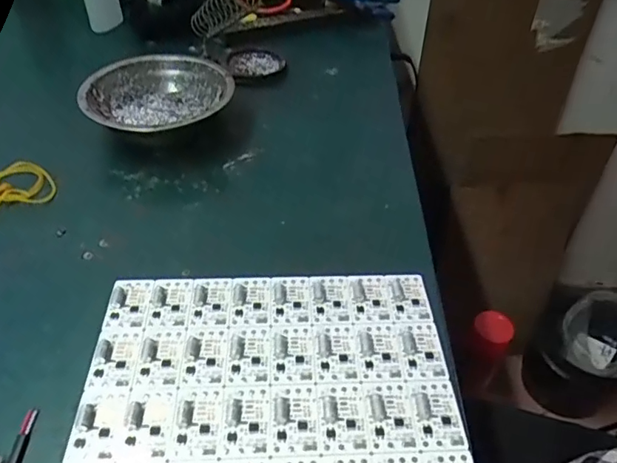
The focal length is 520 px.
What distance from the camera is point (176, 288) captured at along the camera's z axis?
0.337 meters

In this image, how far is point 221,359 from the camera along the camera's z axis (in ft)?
0.984

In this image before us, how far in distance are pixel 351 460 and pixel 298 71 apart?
1.298 ft

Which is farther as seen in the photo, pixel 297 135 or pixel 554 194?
pixel 554 194

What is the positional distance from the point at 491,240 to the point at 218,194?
0.724 metres

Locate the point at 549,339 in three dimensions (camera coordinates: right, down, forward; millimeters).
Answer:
(527, 237, 1128)

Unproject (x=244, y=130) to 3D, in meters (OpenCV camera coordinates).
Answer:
(-0.057, -0.090, 0.458)

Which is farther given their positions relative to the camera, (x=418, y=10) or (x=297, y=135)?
(x=418, y=10)

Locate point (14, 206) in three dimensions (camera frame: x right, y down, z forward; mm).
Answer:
(-220, -19, 385)

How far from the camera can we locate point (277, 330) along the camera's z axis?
316 millimetres

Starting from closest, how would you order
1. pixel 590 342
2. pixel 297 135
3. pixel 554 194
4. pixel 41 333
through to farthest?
pixel 41 333 < pixel 297 135 < pixel 554 194 < pixel 590 342

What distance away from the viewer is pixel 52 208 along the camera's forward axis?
387mm

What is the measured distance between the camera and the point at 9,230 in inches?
14.54

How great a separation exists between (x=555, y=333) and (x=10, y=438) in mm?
1108

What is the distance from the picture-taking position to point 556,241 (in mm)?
1012

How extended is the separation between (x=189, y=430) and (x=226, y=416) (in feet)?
0.065

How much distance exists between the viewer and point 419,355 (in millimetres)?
306

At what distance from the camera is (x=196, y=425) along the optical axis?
270mm

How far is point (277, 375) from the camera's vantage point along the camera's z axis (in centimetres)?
29.4

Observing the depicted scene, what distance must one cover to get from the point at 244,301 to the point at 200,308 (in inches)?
1.09

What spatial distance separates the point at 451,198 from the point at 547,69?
10.02 inches

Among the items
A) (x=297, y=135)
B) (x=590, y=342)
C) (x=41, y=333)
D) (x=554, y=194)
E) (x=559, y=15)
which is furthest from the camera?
(x=590, y=342)
